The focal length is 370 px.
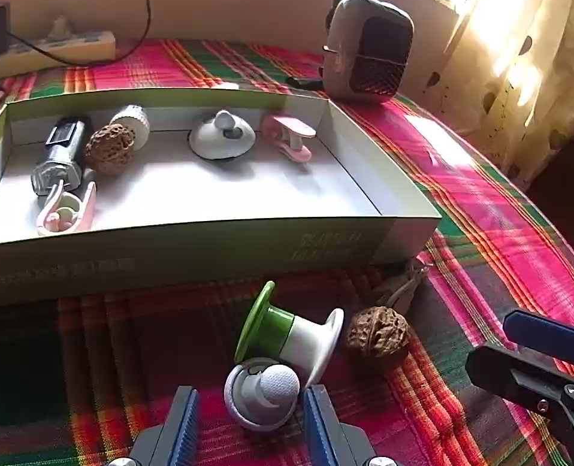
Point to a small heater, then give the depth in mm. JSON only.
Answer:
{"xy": [369, 48], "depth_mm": 374}

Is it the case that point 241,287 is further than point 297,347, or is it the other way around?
point 241,287

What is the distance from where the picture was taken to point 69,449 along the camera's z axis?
9.1 centimetres

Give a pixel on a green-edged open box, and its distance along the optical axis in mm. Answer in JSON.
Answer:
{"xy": [154, 254], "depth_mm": 137}

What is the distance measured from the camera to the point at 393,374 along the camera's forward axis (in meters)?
0.15

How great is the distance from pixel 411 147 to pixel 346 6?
17.3cm

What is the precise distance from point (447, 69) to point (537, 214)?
504 millimetres

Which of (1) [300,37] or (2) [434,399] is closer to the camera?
(2) [434,399]

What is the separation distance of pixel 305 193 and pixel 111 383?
16.4cm

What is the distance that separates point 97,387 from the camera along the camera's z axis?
11.1 cm

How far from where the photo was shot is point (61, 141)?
0.18 metres

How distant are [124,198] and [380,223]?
13.5cm

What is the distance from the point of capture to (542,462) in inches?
5.25

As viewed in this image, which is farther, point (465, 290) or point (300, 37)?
point (300, 37)

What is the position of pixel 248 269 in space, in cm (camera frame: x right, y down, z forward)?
(-1.7, 1.7, 16.5)

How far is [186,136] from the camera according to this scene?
0.25 metres

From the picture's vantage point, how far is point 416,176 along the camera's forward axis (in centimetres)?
31.5

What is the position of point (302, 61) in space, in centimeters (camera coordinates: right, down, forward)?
(3.0, -27.2, 54.0)

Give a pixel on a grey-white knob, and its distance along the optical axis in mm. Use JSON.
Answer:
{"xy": [262, 395], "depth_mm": 106}

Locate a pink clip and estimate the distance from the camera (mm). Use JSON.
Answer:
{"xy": [65, 210], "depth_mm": 152}

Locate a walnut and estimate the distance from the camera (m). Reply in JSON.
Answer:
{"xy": [110, 148], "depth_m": 0.185}

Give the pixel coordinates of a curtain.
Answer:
(537, 27)

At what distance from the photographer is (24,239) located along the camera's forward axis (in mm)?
106
